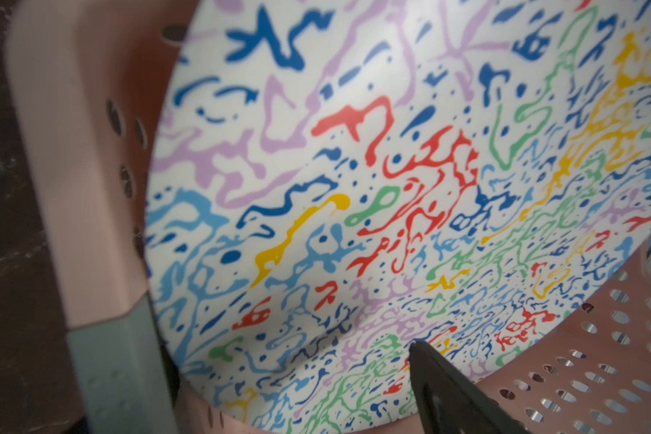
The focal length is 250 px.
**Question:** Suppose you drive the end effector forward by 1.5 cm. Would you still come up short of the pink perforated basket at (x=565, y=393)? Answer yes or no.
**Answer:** Yes.

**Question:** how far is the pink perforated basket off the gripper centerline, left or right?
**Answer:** 17.4 cm to the right.

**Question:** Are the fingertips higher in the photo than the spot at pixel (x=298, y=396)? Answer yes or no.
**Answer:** Yes.

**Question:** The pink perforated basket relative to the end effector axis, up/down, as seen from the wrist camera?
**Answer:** 8.2 cm down.

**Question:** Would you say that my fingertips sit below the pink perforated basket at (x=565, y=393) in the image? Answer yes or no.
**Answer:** No.

